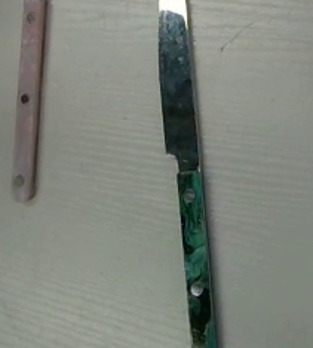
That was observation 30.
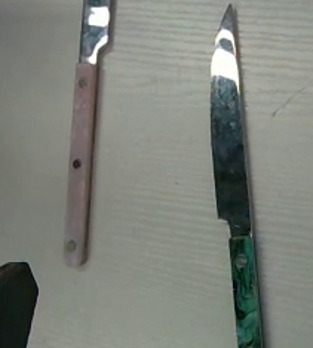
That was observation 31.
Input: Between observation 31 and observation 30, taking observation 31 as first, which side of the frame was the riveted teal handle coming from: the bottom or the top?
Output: The bottom.
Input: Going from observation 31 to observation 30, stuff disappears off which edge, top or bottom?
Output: Top.
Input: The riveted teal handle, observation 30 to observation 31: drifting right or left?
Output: Right.
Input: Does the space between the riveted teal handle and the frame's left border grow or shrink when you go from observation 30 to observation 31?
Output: Grow.
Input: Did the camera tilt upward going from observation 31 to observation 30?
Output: No.
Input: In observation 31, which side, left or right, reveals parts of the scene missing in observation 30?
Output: Left.
